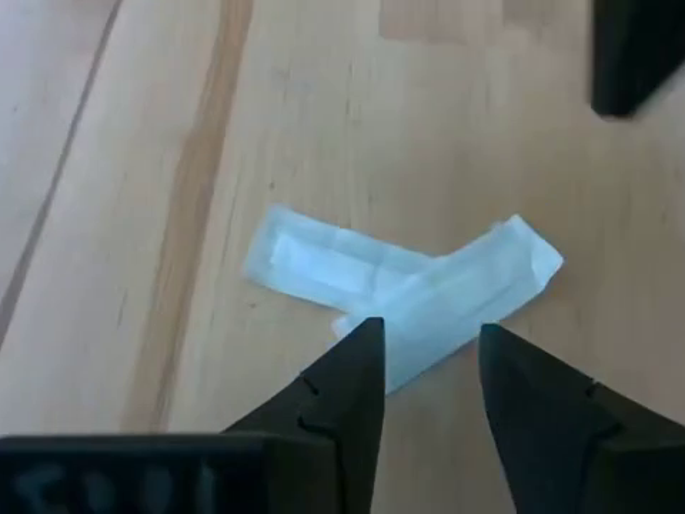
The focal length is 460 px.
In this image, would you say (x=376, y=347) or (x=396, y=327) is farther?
(x=396, y=327)

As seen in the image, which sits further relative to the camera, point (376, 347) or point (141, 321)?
point (141, 321)

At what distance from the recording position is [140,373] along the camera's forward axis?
0.116 m

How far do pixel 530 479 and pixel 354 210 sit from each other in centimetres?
8.1

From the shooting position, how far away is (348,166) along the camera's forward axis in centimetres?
13.6

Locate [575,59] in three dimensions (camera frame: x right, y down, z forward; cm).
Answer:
(7.9, -6.7, 14.9)

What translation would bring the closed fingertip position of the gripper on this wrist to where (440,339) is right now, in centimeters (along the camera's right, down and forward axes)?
(0.4, 0.1, 0.8)

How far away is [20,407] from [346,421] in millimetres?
89

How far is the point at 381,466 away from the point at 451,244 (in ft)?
0.194

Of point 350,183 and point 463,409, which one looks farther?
point 350,183

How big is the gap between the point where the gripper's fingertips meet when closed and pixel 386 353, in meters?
0.011

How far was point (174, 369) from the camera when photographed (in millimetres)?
116

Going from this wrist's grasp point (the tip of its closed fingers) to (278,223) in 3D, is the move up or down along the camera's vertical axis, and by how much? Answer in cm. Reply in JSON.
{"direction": "up", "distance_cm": 2.9}

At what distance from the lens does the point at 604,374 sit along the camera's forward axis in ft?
0.361

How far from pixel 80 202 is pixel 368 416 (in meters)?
0.101

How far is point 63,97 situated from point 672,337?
0.189 meters

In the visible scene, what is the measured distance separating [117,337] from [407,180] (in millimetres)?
87

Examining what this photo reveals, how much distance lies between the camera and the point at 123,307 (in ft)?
0.404

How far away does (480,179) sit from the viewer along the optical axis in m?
0.133

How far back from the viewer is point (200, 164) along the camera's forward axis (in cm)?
13.9

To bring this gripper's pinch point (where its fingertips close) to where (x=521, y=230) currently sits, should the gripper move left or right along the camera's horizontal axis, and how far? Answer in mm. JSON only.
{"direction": "right", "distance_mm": 29}

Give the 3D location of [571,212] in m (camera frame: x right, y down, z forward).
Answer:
(0.066, -0.013, 0.128)

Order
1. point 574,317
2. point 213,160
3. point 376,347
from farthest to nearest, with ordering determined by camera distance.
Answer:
point 213,160 → point 574,317 → point 376,347

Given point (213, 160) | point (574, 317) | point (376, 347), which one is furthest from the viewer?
point (213, 160)

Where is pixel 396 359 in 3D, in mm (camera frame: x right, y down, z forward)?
(14, 25, 114)

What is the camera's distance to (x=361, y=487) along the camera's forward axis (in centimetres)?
8.8

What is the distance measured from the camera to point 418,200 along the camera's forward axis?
0.131m
